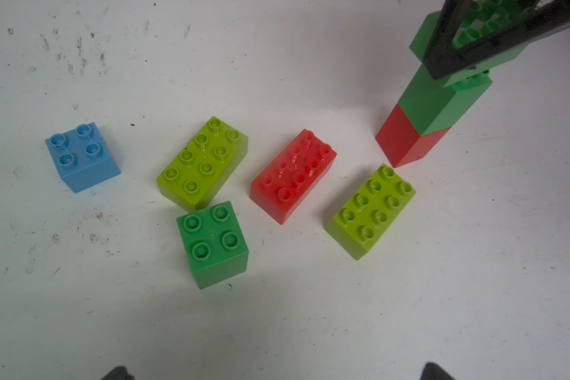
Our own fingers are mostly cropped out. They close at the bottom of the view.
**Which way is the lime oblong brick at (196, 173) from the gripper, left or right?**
left

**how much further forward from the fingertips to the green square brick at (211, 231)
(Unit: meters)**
0.076 m

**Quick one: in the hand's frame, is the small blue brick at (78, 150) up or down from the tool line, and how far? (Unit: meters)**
up: 0.038 m

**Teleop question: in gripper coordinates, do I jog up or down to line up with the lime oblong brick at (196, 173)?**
up

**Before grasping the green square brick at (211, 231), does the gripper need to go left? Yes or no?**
yes

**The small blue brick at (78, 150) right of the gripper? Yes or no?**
no

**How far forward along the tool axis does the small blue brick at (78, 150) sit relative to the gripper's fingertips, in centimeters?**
12.4 cm

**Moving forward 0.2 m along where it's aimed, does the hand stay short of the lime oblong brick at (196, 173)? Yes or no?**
no

